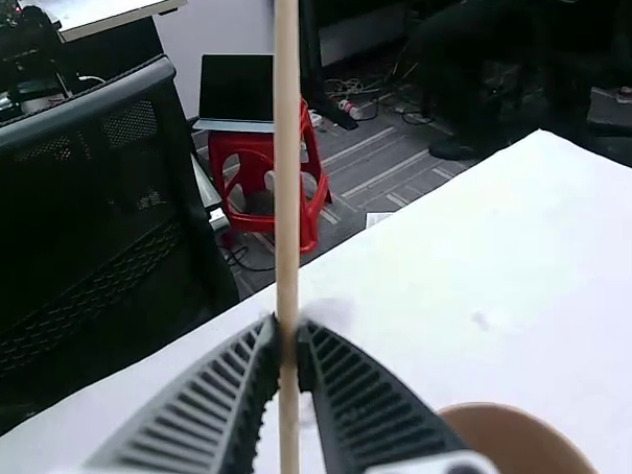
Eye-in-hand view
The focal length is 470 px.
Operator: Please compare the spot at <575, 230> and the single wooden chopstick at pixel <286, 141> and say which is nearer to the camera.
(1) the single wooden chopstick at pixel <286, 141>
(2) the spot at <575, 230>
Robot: 1
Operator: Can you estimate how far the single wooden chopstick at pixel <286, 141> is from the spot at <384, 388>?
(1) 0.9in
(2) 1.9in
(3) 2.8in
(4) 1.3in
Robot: 3
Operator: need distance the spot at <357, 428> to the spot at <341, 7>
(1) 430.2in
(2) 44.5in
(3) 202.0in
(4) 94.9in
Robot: 4
